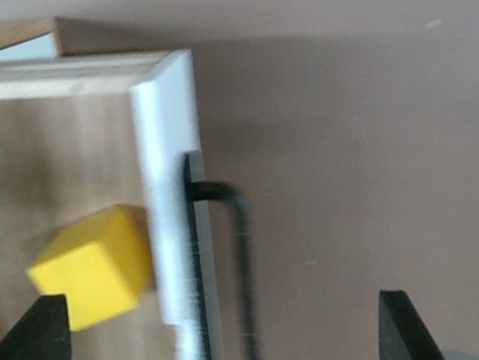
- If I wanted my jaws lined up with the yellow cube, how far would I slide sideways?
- Left: 3.3 inches.
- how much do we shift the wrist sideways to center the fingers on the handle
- Left: 0.8 inches.
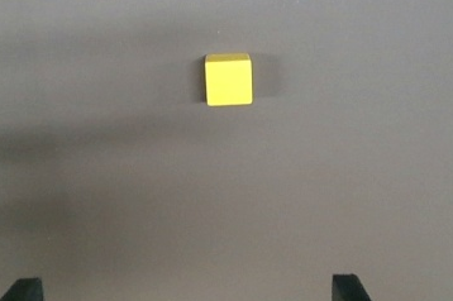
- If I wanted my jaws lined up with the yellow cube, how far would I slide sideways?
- Right: 1.0 inches.
